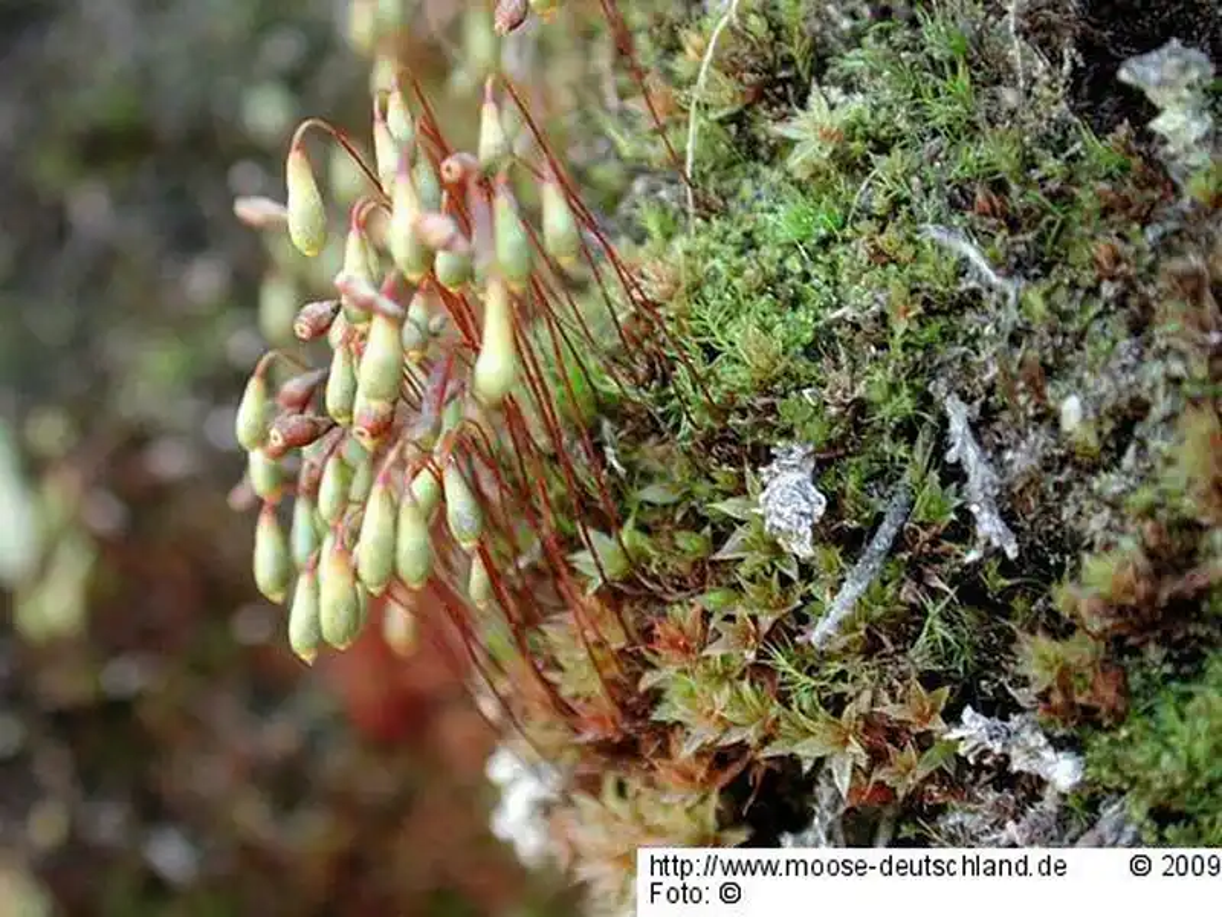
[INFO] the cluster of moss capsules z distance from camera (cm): 5
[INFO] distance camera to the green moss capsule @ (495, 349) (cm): 5
